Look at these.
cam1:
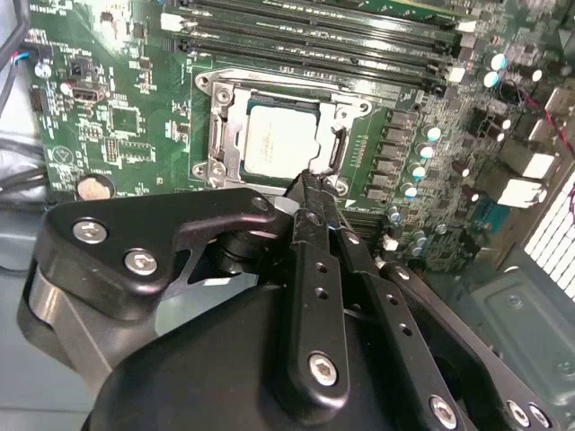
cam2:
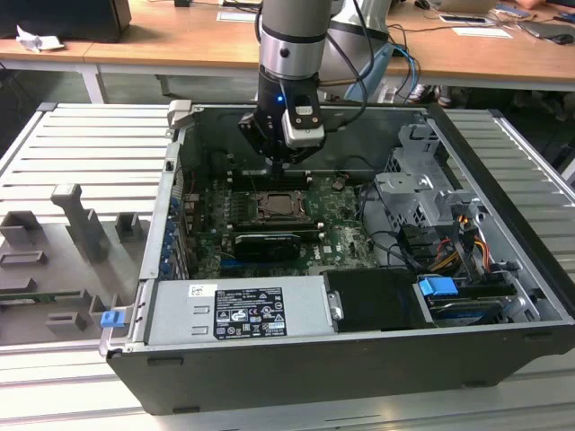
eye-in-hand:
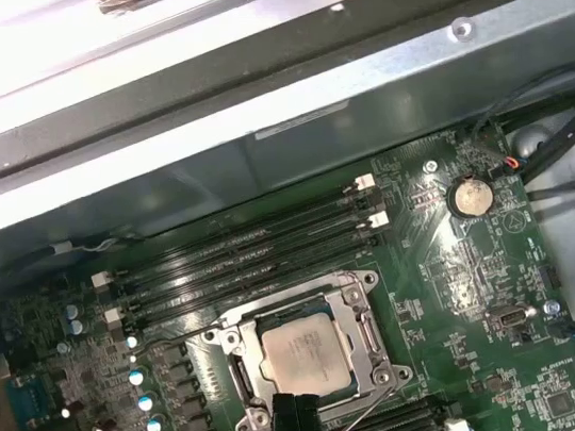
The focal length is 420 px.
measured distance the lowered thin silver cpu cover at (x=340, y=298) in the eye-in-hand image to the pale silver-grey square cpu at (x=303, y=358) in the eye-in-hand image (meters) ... 0.038
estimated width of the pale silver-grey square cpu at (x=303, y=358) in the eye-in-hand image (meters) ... 0.040
